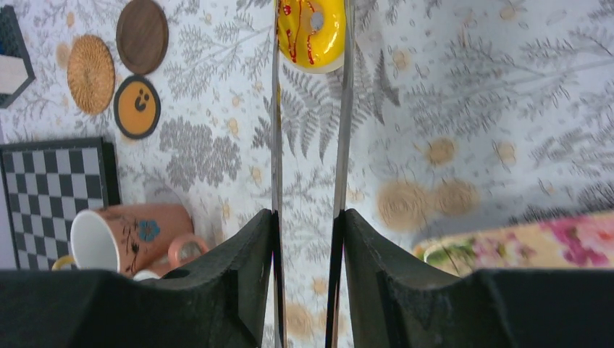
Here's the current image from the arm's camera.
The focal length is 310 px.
(1) For this image, determine the depth of the surface at 125,227. In millimetres, please.
Solution: Approximately 301 mm.
(2) For this image, determine the depth of the surface at 48,154. In millimetres, please.
Solution: Approximately 482 mm.
(3) For this image, determine the depth of the surface at 373,331. In millimetres, please.
Solution: Approximately 75 mm.
